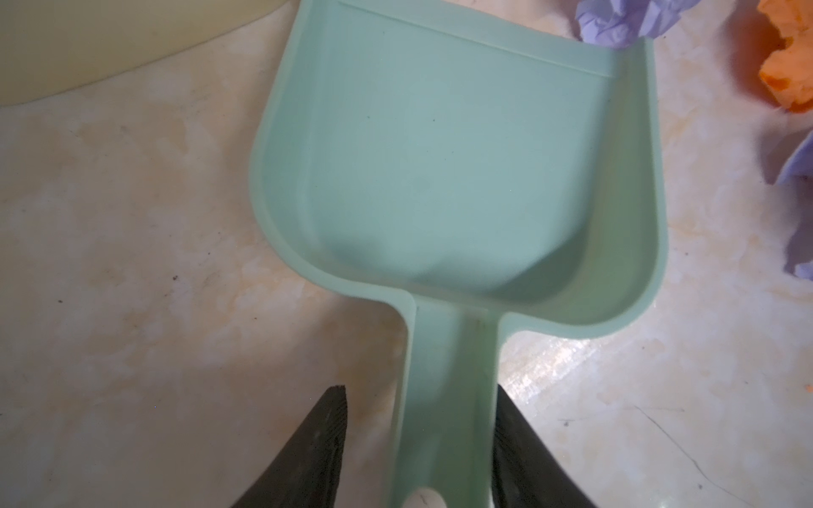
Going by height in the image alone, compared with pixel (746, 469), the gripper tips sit higher.
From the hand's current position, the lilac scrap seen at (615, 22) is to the right.
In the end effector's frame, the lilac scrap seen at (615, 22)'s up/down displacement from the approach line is 11 centimeters up.
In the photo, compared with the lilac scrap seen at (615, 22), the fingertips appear lower.
